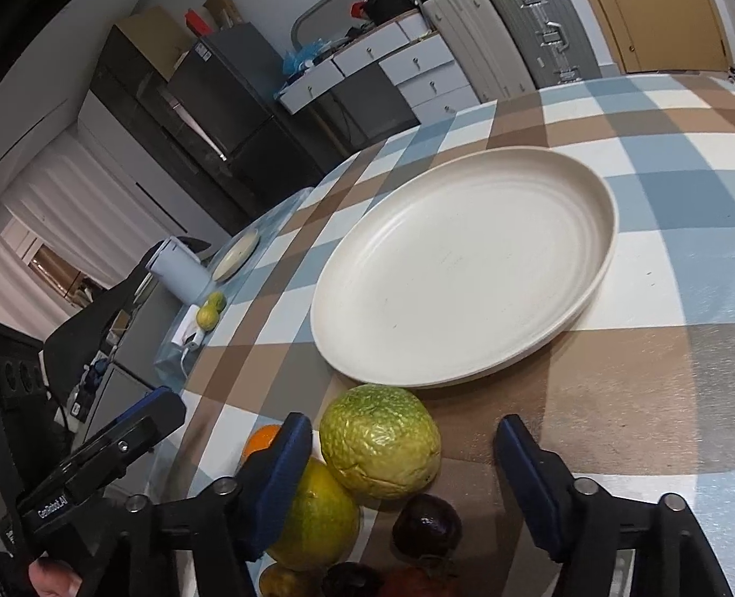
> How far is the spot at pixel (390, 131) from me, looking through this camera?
roughly 219.0 cm
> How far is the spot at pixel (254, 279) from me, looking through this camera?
roughly 43.5 cm
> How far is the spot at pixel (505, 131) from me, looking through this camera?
roughly 30.7 cm
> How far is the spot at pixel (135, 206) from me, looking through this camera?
roughly 287.6 cm
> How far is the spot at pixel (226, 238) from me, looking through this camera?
roughly 312.0 cm
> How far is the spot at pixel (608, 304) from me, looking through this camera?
roughly 12.5 cm
